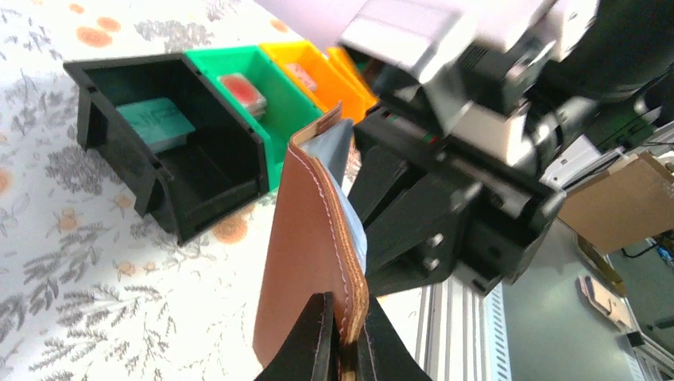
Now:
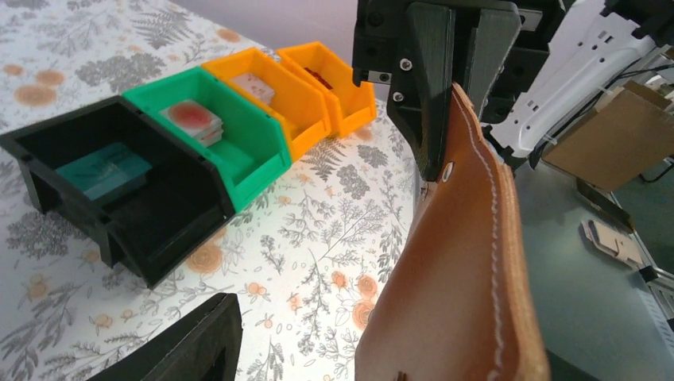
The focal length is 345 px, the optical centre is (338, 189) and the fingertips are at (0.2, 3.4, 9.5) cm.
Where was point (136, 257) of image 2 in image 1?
[176, 209]
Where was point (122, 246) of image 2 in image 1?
[167, 195]
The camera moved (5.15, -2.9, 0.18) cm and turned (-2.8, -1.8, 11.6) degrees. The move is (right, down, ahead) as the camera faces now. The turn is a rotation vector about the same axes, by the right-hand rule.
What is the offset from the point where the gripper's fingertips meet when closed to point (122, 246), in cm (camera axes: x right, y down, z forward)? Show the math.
In image 1: (167, 195)
Lens distortion: small
Corrected for the turn = (167, 195) rotated by (2.8, 1.8, -11.6) degrees = (183, 211)
Parallax in x = 183 - 122 = 61 px
Pixels from centre = 183 - 338 = -155 px
Depth = (focal length · move right - pixels from centre · move ahead) / parallax = (345 · 5.15 - (-155) · 0.18) / 61 = (1776.75 - (-27.9)) / 61 = 1804.65 / 61 = 29.6 cm
Right of the camera ≈ -18.7 cm
Down from the camera ≈ 5.0 cm
Offset = (right, down, depth) - fingertips = (-18.7, 5.0, 29.6) - (0.2, 3.4, 9.5) = (-18.9, 1.6, 20.1) cm
Between the fingers? no
